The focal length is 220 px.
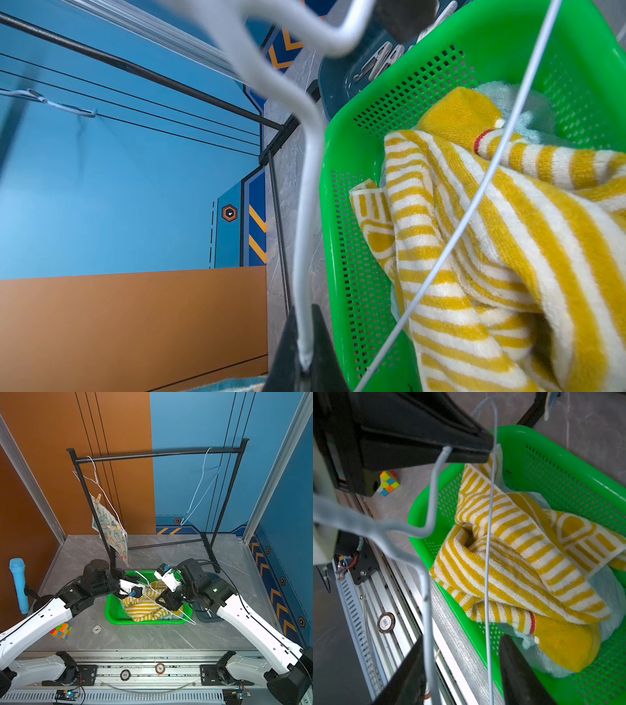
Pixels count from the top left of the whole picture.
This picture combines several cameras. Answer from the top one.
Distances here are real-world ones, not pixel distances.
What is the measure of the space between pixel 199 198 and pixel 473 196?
583 millimetres

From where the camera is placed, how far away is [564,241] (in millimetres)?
109

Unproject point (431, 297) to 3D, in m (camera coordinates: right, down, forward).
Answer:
(0.088, 0.069, 0.155)

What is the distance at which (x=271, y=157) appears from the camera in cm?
66.3

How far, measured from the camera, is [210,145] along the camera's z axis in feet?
2.093

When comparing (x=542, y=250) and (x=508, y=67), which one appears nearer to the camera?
(x=542, y=250)

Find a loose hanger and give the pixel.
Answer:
(304, 209)

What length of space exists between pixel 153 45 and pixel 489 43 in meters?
0.788

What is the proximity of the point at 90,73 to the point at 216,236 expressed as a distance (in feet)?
1.507

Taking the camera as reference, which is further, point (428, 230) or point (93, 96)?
point (93, 96)

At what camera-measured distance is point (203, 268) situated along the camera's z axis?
53.2 cm

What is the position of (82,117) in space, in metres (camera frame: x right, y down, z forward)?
(-0.490, -0.153, 0.479)

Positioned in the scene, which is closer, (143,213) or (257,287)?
(143,213)

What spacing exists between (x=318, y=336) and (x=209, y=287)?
1.763 feet

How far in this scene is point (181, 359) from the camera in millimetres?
455

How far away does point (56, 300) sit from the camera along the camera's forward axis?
378mm

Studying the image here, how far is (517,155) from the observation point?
0.161 m

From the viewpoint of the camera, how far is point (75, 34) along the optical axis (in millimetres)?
516
